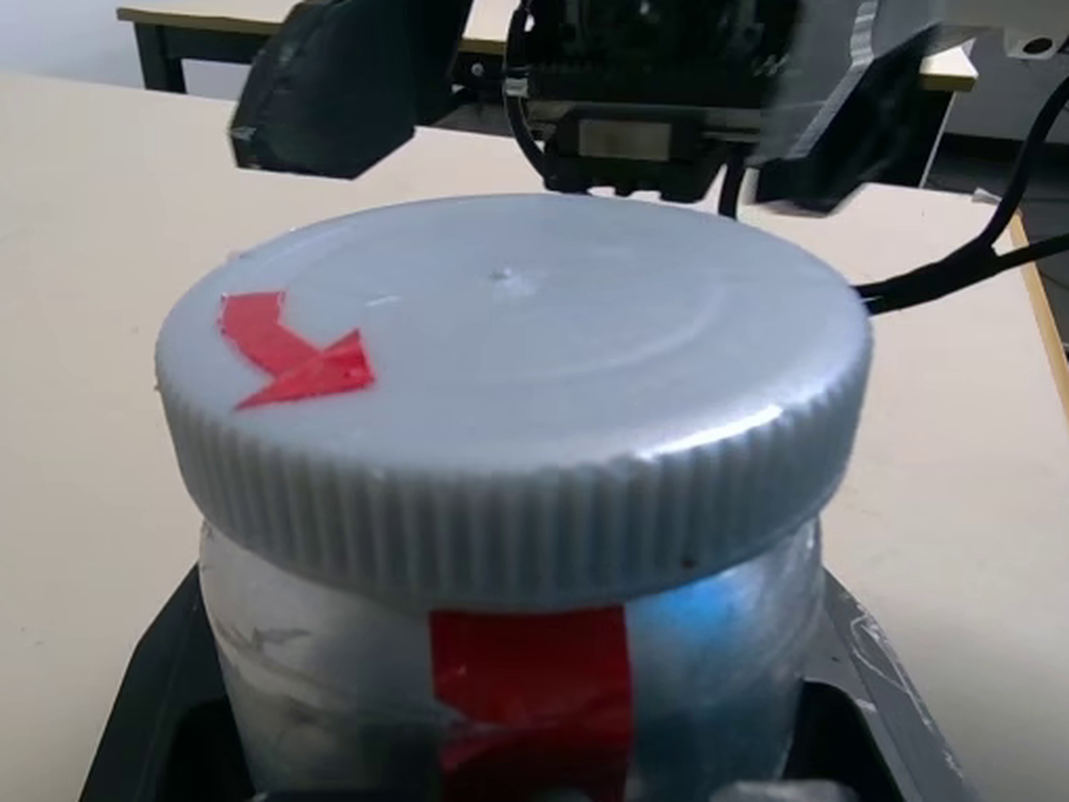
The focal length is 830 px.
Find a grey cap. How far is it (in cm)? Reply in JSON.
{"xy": [523, 402], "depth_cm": 6.1}
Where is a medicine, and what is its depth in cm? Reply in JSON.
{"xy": [515, 448], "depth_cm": 5.6}
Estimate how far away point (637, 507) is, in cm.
5.7
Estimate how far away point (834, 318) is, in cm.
6.9
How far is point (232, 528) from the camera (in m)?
0.067
